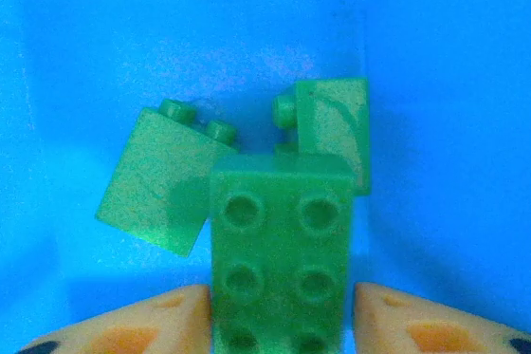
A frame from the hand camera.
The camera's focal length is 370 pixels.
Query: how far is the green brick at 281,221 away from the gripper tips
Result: 2.7cm
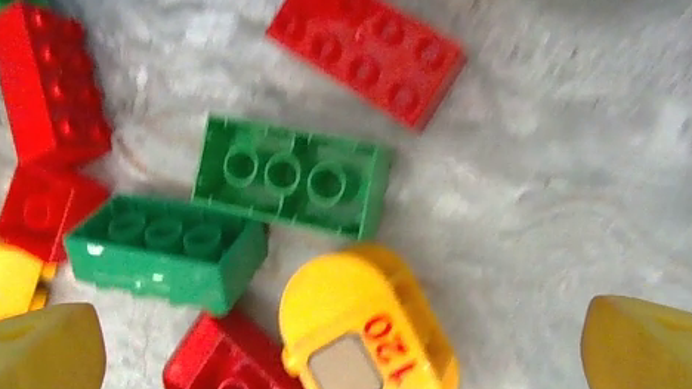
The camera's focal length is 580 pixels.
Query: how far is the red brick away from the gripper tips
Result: 11.7cm
